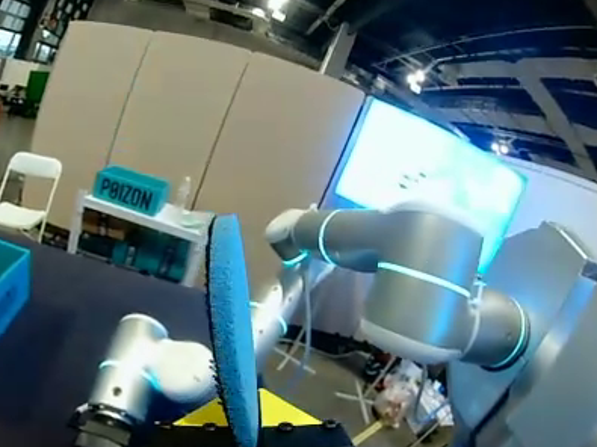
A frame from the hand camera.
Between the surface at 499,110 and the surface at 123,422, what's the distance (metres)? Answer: 6.59
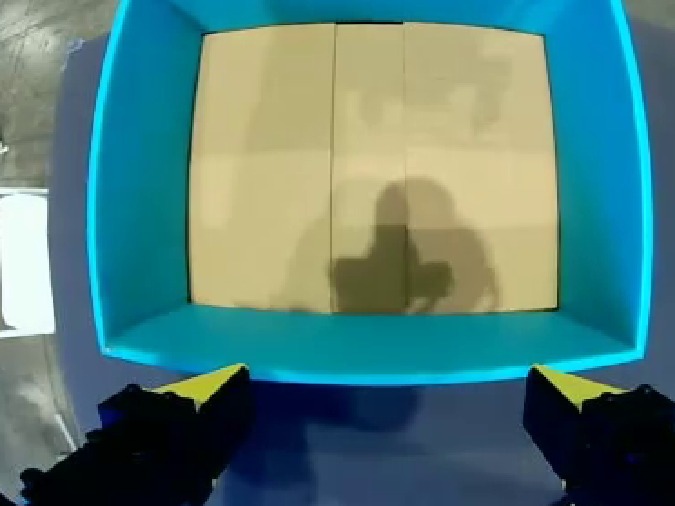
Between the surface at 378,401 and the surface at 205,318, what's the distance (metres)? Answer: 0.18
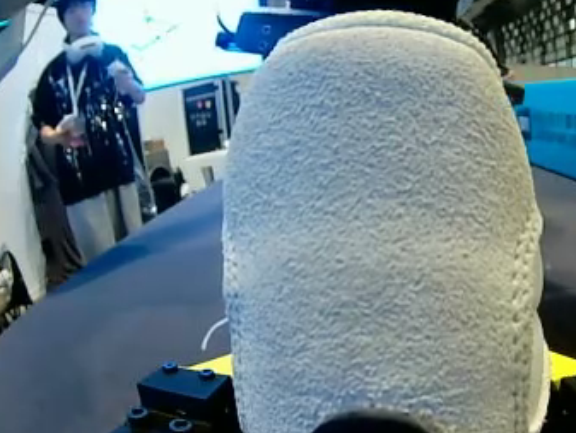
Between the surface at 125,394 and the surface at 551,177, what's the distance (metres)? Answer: 0.53
